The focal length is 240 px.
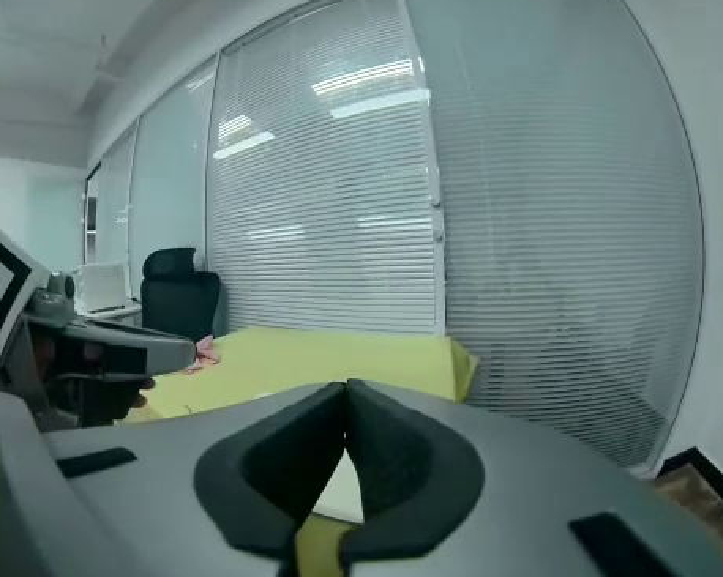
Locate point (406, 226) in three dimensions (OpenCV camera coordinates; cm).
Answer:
(14.6, -20.0, 74.4)

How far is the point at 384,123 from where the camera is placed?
2.342ft

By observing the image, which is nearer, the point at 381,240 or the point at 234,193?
the point at 381,240

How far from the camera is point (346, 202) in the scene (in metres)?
0.794

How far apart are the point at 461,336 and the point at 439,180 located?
503 millimetres

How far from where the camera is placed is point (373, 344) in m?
0.718

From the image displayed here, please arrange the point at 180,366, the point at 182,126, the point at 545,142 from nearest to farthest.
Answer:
the point at 180,366 < the point at 545,142 < the point at 182,126

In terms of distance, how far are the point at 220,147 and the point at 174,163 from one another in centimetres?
45.2

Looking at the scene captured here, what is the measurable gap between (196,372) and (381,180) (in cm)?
78.7

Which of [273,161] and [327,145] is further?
[273,161]

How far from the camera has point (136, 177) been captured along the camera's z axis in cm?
127.8

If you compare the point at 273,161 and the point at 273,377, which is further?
the point at 273,161

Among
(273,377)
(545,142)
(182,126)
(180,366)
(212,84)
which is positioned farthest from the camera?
(182,126)

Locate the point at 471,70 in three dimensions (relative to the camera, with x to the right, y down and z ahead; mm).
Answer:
(393, -744, 589)

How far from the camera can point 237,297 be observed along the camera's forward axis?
1.007 m

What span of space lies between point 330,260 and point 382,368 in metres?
0.434

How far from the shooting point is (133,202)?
1.309m

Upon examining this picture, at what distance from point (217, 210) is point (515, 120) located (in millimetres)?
1281

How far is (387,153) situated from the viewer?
72.6 centimetres

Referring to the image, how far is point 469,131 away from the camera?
0.638m

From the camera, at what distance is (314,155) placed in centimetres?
80.7

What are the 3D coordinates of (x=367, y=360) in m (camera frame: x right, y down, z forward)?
(0.015, 0.185, 0.607)

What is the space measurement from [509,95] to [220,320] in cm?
151.3
